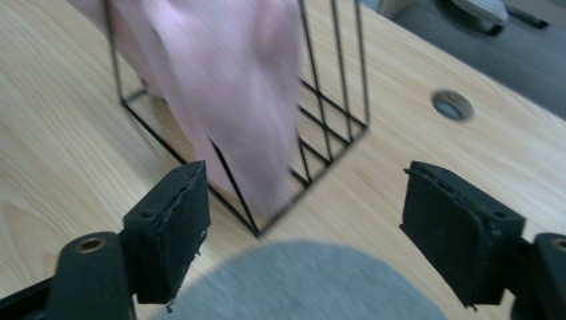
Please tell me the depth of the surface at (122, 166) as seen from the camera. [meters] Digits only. 0.248
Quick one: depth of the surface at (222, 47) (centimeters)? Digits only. 12.5
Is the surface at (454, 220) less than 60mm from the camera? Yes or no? no
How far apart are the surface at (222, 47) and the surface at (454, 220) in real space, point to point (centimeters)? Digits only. 10.8
